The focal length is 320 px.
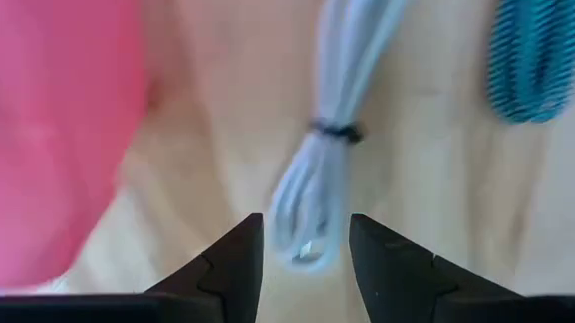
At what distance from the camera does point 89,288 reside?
0.14 metres

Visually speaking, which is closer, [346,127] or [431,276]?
[431,276]

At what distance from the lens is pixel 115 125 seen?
0.11 meters

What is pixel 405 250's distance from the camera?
77 mm

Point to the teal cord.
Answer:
(533,54)

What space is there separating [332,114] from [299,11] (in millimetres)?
35

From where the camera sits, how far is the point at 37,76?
0.335 ft

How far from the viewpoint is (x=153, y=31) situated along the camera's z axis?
10.0 centimetres

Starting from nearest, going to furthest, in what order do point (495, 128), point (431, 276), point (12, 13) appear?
point (431, 276) < point (12, 13) < point (495, 128)

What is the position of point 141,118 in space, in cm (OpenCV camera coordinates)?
(-5.1, -1.5, 11.0)

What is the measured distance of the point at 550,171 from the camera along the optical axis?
14.1 cm

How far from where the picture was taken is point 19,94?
0.340 feet

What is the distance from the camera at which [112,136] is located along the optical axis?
0.368 feet

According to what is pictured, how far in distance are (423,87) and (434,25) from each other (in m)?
0.02

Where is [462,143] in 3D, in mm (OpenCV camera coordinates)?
(69, -7, 129)

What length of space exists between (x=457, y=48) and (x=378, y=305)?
90 millimetres

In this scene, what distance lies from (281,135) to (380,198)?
0.165 feet

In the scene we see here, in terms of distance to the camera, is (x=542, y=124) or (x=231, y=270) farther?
(x=542, y=124)
